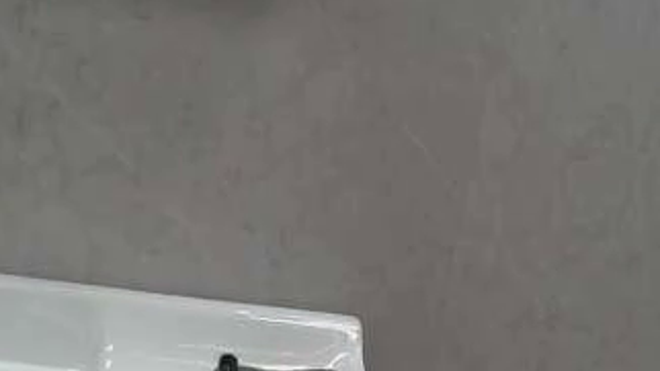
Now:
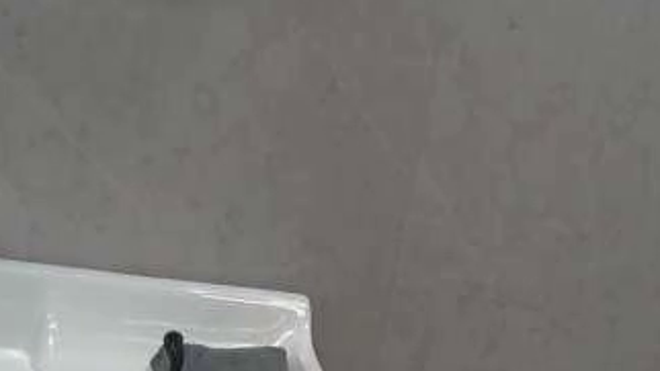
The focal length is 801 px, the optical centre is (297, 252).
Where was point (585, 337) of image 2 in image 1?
[637, 358]
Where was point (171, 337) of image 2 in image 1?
[225, 360]
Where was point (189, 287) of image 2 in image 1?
[242, 310]
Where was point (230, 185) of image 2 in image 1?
[283, 209]
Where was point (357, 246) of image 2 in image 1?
[408, 269]
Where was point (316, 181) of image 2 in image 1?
[367, 204]
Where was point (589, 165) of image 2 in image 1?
[641, 186]
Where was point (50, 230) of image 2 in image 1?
[108, 253]
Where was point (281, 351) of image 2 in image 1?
out of view
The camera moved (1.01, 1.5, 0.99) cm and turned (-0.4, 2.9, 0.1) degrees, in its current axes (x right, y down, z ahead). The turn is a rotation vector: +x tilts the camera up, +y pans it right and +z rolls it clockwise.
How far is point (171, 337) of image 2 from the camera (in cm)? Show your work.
Same point in image 1: (225, 360)
Lens distortion: small
With the camera's turn undone = (225, 360) rotated by (0.4, -2.9, -0.1) degrees = (184, 355)
Parallax in y = 355 - 337 = 18 px
Pixels from centre = 355 - 252 = 103 px
Depth = (focal length * move down - pixels from centre * move ahead) / parallax = (801 * 1.5 - 103 * 0.99) / 18 = (1201.5 - 101.97) / 18 = 1099.53 / 18 = 61.1 cm
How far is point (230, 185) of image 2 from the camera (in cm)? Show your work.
Same point in image 1: (283, 209)
Lens distortion: small
With the camera's turn undone = (283, 209) rotated by (0.4, -2.9, -0.1) degrees = (242, 203)
Parallax in y = 203 - 185 = 18 px
Pixels from centre = 203 - 252 = -49 px
Depth = (focal length * move down - pixels from centre * move ahead) / parallax = (801 * 1.5 - (-49) * 0.99) / 18 = (1201.5 - (-48.51)) / 18 = 1250.01 / 18 = 69.4 cm
